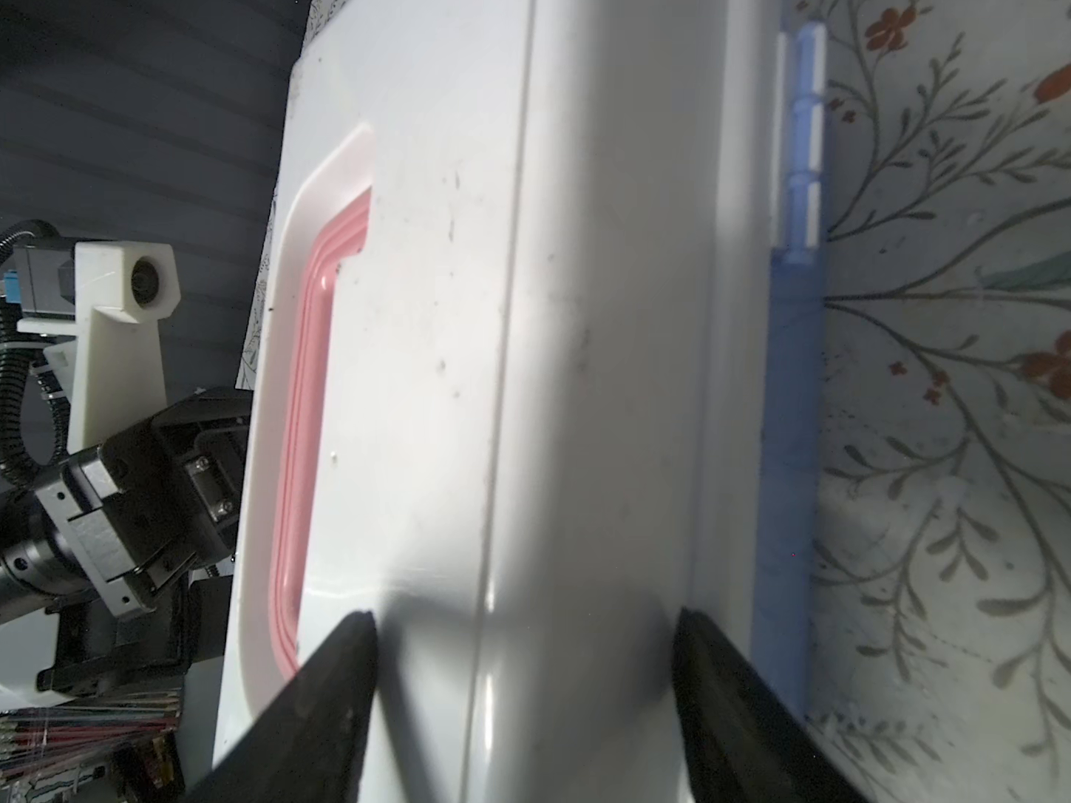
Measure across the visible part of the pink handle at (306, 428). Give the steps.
Actual size ~ 12.9 cm
Endpoints: (273, 646), (341, 210)
Size in the image = sqrt((341 - 273)**2 + (646 - 210)**2) = 441 px
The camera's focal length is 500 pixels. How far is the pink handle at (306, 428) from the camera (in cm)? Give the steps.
Depth = focal length * actual size / size in the image = 500 * 12.9 / 441 = 14.6 cm
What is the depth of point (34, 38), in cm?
48.6
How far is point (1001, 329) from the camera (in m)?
0.130
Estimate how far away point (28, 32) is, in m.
0.482
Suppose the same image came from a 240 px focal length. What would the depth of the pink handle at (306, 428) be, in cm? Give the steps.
Depth = focal length * actual size / size in the image = 240 * 12.9 / 441 = 7.0 cm
